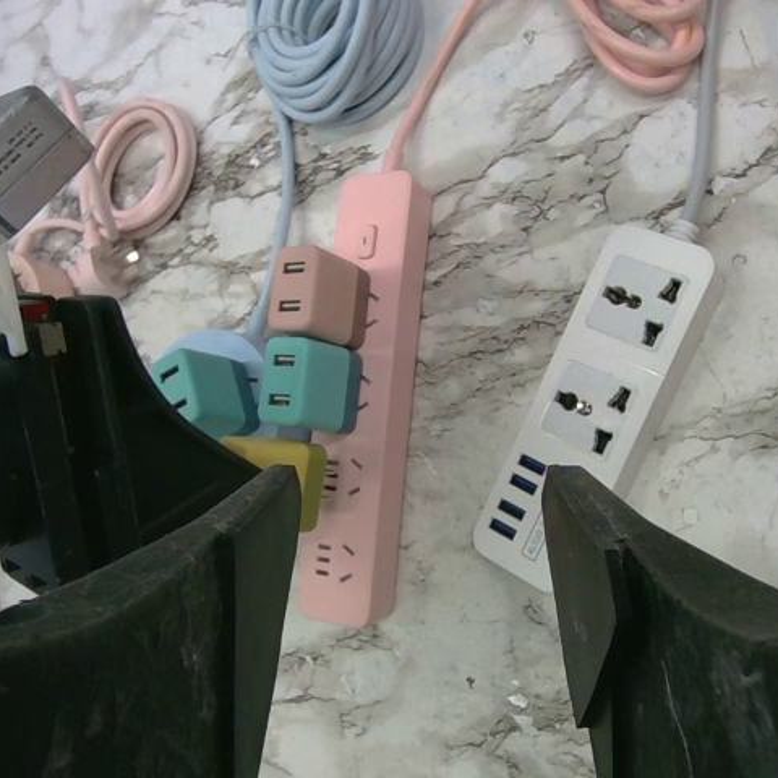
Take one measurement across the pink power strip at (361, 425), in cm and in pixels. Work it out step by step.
True size ≈ 22.8 cm
Edges: (343, 624), (386, 172)
Apparent size = sqrt((386 - 343)^2 + (624 - 172)^2) = 454 px
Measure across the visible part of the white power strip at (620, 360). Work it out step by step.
True size ≈ 15.7 cm
Edges: (519, 576), (677, 241)
Apparent size = sqrt((677 - 519)^2 + (576 - 241)^2) = 370 px
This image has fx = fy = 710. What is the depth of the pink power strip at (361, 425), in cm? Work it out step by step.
Distance from the camera = focal length * true size / apparent size = 710 * 22.8 / 454 = 35.7 cm
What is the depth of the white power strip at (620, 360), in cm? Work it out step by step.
Distance from the camera = focal length * true size / apparent size = 710 * 15.7 / 370 = 30.1 cm
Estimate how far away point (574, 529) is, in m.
0.117
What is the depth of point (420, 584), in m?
0.356
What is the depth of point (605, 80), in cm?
34.6
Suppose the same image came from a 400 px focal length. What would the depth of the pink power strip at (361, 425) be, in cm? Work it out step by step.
Distance from the camera = focal length * true size / apparent size = 400 * 22.8 / 454 = 20.1 cm
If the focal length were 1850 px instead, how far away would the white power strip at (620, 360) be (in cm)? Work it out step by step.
Distance from the camera = focal length * true size / apparent size = 1850 * 15.7 / 370 = 78.5 cm
